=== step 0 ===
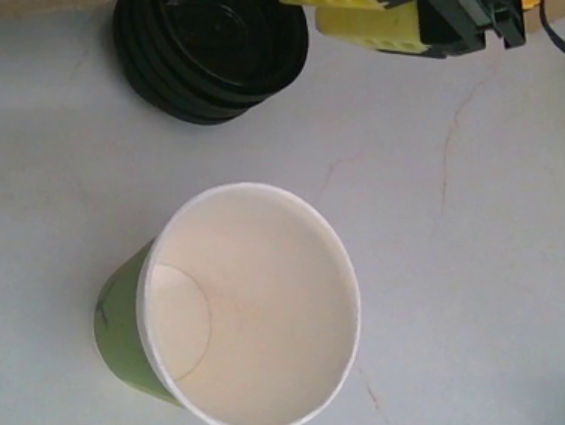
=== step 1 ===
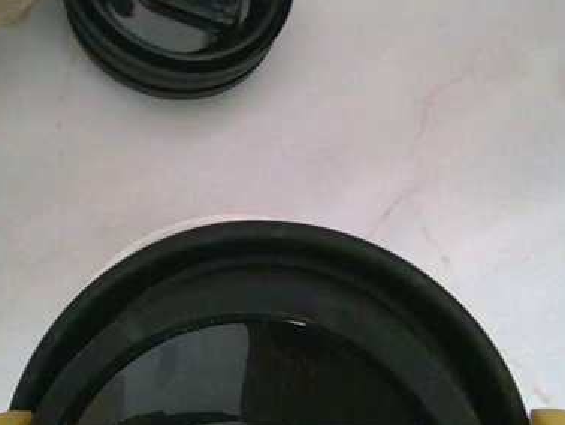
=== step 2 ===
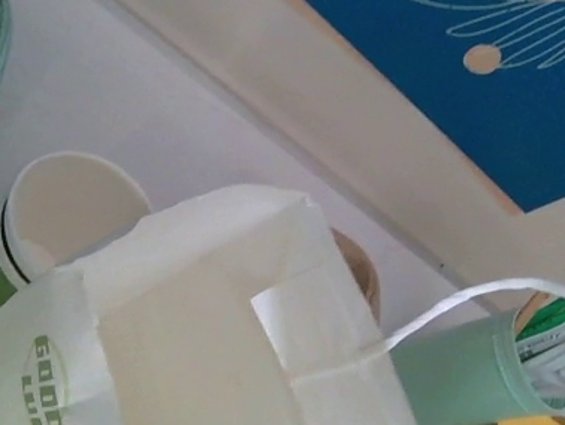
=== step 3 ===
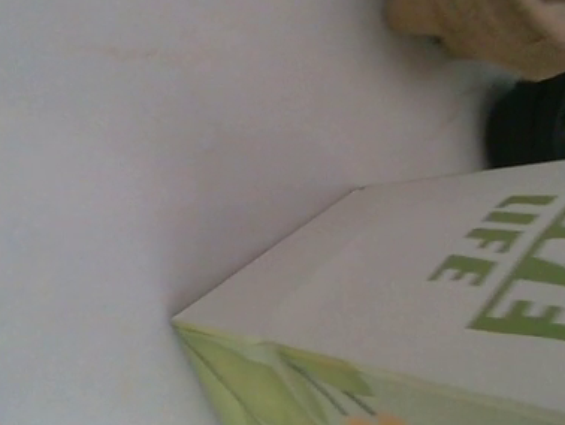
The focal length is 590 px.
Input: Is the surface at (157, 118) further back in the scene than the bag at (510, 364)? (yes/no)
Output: yes
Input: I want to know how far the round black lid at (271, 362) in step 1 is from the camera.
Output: I'd say 81 millimeters.
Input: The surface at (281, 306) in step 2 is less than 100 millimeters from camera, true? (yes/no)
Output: no
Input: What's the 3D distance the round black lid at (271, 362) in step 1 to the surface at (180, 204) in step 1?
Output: ~179 millimeters
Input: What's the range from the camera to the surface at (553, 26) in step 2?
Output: 555 millimeters from the camera.
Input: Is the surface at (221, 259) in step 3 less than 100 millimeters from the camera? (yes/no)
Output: no
